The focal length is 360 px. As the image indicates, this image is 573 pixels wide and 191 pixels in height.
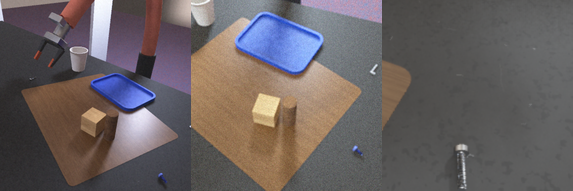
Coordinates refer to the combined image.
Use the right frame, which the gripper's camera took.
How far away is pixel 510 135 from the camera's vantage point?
248 millimetres

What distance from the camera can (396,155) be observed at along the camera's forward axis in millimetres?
227

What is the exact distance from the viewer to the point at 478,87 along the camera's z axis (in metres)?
0.27

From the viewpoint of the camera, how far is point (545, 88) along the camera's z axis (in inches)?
10.98

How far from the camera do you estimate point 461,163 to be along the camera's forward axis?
22.3 centimetres

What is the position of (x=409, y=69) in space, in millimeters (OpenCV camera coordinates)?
(-51, -19, 272)

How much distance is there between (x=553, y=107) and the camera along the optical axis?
0.27 meters

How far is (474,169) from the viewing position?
22.9 centimetres

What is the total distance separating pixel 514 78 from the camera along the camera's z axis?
28.1cm
